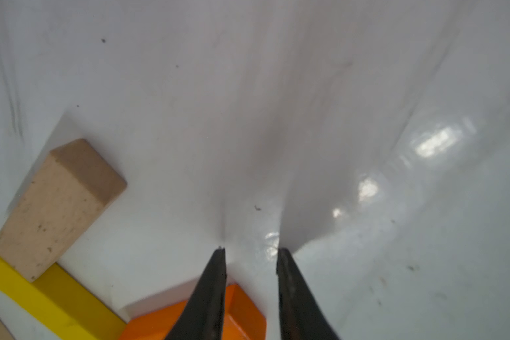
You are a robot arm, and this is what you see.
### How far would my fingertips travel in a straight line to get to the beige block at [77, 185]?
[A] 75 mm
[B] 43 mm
[A]

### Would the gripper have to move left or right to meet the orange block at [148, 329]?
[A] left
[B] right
[A]

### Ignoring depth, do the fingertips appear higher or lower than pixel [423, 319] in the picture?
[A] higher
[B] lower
[A]

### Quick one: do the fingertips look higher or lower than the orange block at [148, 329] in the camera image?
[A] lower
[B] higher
[B]

